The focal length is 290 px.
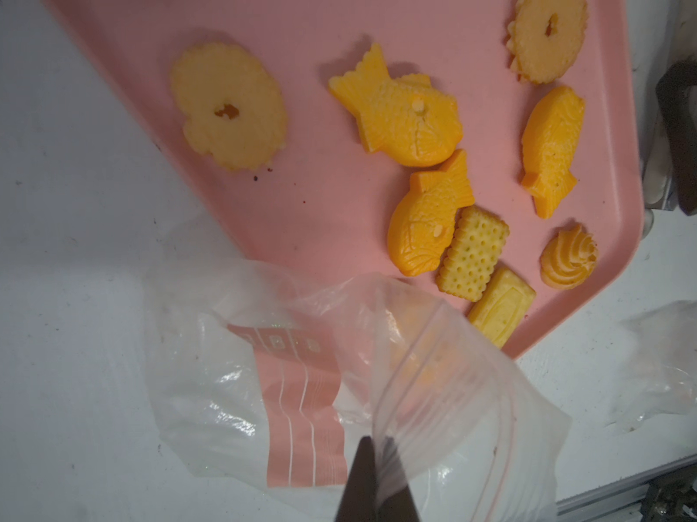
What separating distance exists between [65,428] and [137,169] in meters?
0.12

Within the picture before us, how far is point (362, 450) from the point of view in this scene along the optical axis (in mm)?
81

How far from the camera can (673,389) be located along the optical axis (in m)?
0.28

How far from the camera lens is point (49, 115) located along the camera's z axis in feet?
0.37

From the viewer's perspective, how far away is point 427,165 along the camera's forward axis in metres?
0.15

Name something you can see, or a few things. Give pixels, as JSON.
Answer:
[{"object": "clear resealable bag", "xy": [304, 385]}]

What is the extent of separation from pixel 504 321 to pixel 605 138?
0.13 m

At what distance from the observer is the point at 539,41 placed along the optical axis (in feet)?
0.49

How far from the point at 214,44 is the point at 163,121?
0.112ft

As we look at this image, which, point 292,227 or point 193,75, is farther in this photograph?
point 292,227

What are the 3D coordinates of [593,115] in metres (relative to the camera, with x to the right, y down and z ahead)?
(0.149, -0.083, 0.177)

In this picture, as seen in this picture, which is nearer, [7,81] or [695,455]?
[7,81]

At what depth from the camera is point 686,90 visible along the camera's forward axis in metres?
0.17

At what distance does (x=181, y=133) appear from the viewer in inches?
4.83

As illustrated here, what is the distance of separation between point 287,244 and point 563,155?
0.520 feet

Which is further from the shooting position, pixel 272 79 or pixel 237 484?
pixel 237 484

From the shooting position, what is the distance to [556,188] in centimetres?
17.1

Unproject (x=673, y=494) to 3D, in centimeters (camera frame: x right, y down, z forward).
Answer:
(40.5, 27.3, 34.0)
